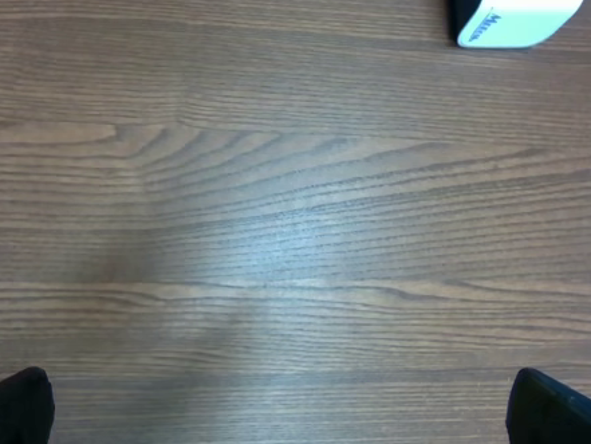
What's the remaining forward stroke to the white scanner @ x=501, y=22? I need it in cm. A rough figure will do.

33 cm

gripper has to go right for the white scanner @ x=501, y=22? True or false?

true

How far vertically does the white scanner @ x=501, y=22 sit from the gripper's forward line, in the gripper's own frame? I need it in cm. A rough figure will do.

8 cm up

